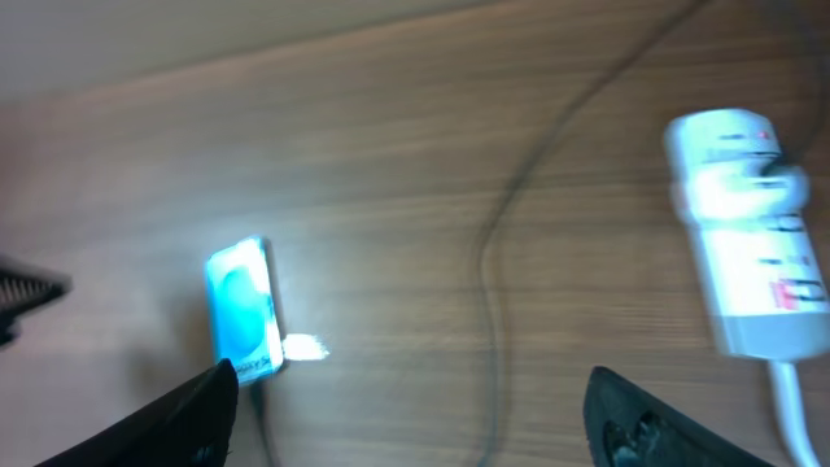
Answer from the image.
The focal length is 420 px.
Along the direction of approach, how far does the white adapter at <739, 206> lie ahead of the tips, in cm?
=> 21.9
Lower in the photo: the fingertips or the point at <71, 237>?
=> the fingertips
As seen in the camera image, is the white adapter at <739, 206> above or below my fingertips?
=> above
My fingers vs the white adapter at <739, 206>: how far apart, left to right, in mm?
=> 243 to the right
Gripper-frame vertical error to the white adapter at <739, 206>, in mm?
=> 40 down
